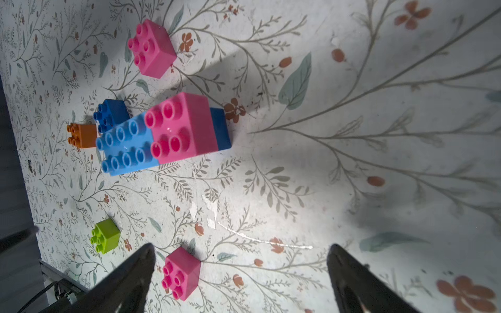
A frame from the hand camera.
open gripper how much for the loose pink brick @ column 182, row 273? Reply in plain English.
For the loose pink brick @ column 182, row 273, the width is 4.2 cm.
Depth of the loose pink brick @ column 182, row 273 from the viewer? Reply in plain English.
The estimated depth of the loose pink brick @ column 182, row 273 from the camera is 17.0 cm.
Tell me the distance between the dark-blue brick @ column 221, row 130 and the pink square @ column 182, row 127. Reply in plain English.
A straight line from the dark-blue brick @ column 221, row 130 to the pink square would be 4.9 cm long.
